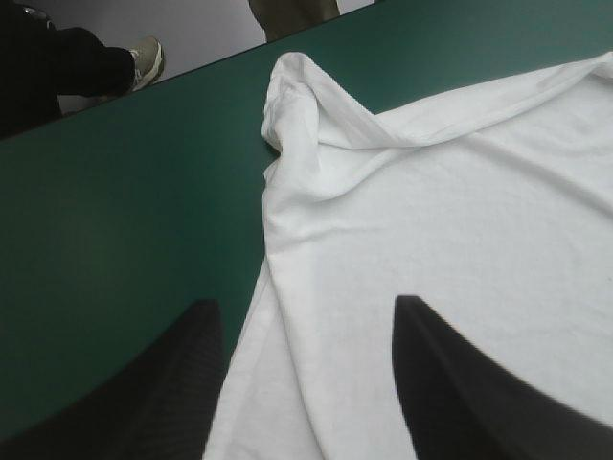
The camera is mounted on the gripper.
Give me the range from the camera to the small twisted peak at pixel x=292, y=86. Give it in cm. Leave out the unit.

47.8

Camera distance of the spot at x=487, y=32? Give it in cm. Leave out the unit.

48.8

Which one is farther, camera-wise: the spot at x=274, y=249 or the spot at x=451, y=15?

spot at x=451, y=15

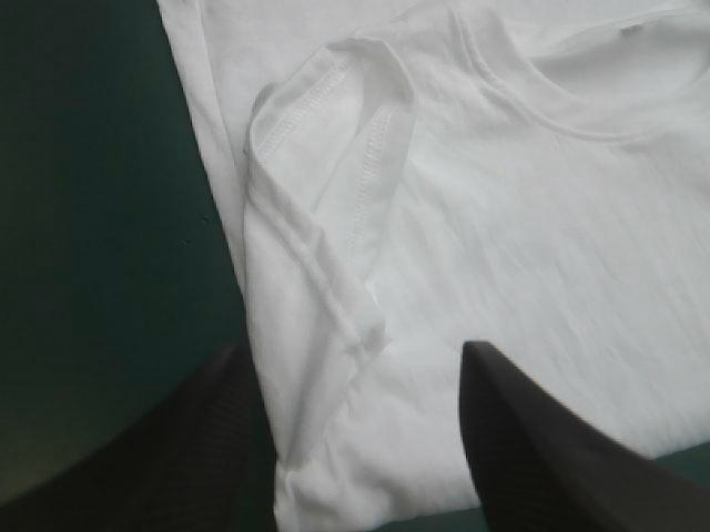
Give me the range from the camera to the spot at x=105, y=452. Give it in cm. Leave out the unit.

7.8

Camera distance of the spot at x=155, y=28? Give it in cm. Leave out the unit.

29.4

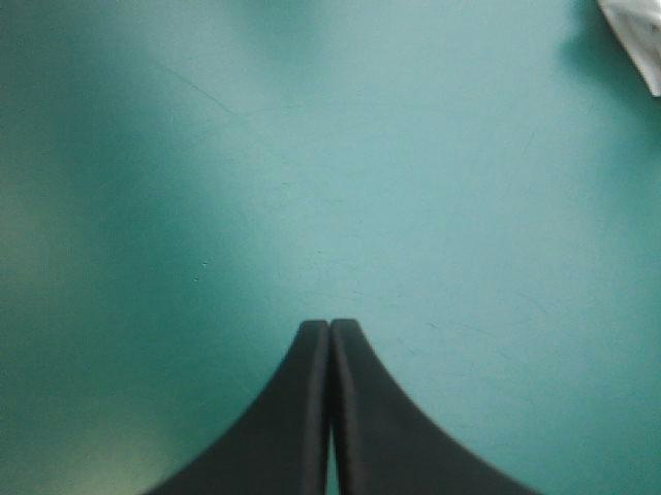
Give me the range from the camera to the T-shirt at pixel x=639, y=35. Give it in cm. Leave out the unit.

45.1

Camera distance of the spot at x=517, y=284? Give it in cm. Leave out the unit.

39.4

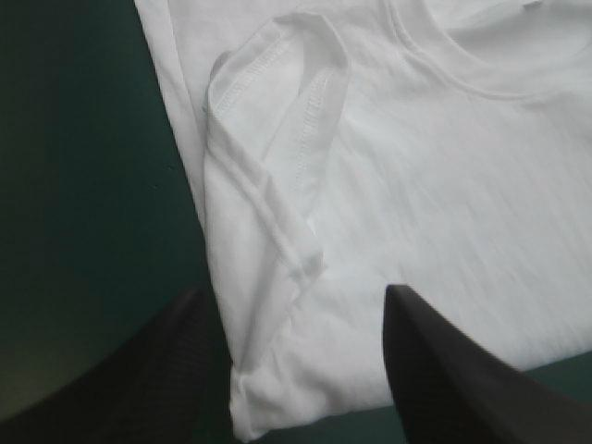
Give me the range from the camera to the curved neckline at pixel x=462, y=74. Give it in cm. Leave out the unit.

30.6

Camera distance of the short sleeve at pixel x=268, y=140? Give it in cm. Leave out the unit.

27.6

